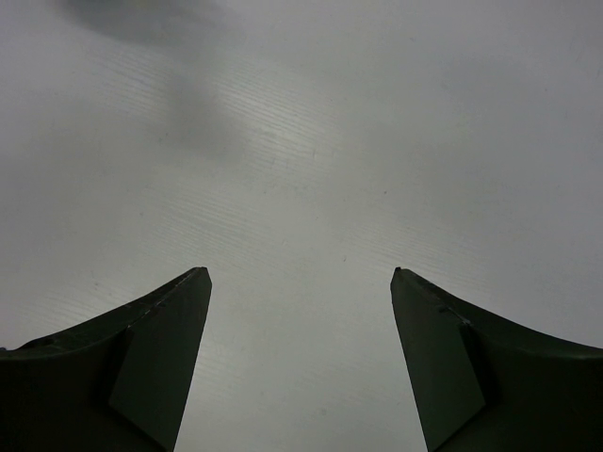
Query: Determine whether pixel 538,53 is positioned at a distance of less than 23 cm from the camera.
Result: no
Query: What distance separates pixel 73,15 from pixel 538,53?
Result: approx. 42.4 cm
Query: At what distance from the camera does pixel 342,50 appear?
Result: approx. 33.1 cm
Query: Now find how far pixel 496,165 is from pixel 420,211.
Result: approx. 7.8 cm
Query: From this vantage point, how far off is pixel 496,165?
Result: approx. 32.3 cm
Query: Estimate the distance from the camera to pixel 420,211.
Result: approx. 32.2 cm
